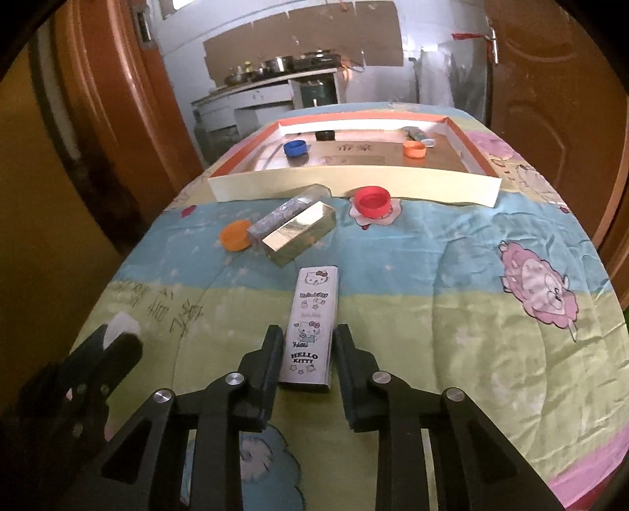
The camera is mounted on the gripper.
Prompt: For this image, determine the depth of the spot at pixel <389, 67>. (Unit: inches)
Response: The depth is 55.1 inches.

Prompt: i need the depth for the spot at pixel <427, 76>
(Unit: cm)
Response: The depth is 94.1 centimeters.

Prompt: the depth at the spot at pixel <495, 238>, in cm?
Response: 15.2 centimeters from the camera.

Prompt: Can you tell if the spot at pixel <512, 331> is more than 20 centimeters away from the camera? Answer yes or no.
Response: no

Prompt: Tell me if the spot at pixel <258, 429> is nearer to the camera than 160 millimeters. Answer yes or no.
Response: yes

